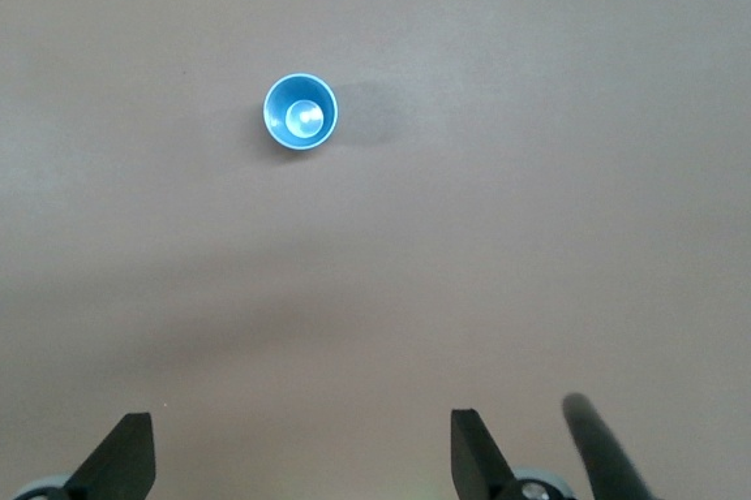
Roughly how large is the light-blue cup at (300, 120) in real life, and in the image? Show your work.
Real size ≈ 8.7 cm
Edge pixels: (300, 73), (300, 150)
Size in pixels = 150 - 73 = 77 px
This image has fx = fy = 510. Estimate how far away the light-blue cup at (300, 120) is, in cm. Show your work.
Depth = focal length · real size / size in pixels = 510 · 8.7 / 77 = 57.6 cm
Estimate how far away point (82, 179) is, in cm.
65.2
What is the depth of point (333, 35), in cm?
62.6
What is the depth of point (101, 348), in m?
0.69
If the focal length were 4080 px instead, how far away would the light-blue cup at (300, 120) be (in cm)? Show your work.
Depth = focal length · real size / size in pixels = 4080 · 8.7 / 77 = 461.0 cm
